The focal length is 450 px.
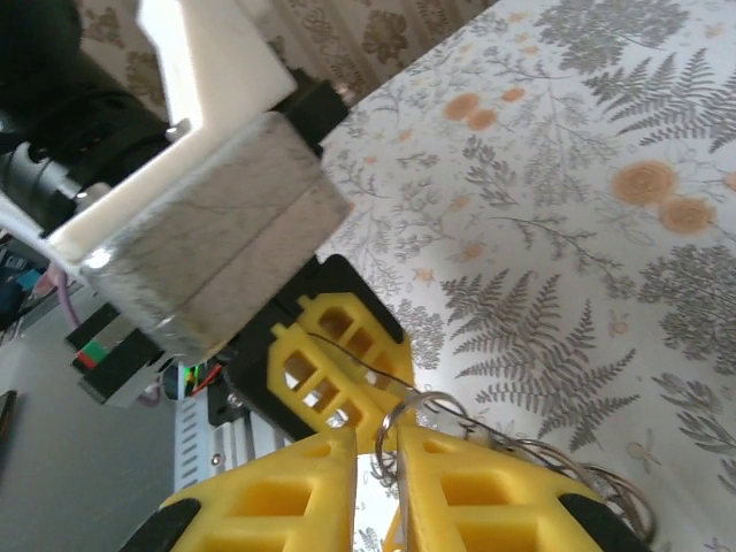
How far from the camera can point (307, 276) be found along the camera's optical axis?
137mm

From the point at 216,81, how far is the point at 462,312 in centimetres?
28.6

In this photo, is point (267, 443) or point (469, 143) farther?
point (469, 143)

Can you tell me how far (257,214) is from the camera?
73 mm

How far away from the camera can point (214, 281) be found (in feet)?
0.226

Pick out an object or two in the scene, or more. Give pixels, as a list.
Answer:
- small split ring (385, 423)

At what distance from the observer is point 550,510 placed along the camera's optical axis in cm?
6.0

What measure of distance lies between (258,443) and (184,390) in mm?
124

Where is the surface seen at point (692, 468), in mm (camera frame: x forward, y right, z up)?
(223, 162, -97)

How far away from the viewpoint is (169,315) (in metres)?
0.066

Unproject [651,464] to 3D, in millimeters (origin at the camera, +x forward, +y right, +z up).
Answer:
(232, 147, -98)

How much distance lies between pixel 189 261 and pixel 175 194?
10 millimetres

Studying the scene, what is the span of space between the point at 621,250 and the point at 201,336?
0.307m

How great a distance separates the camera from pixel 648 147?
335 mm

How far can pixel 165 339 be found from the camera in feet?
0.225

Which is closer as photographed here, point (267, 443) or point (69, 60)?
point (69, 60)

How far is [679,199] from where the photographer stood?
0.301m
